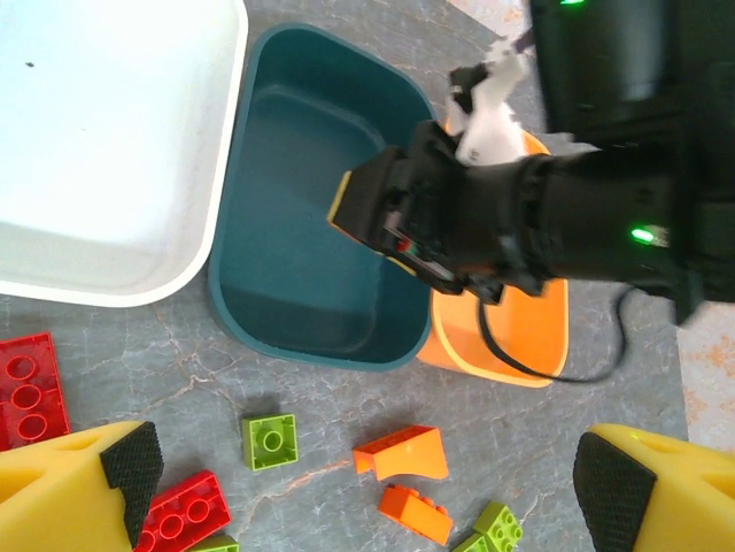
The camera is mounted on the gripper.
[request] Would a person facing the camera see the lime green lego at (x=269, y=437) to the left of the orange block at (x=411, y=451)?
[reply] no
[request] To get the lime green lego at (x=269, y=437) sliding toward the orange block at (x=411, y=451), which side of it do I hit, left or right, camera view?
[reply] left
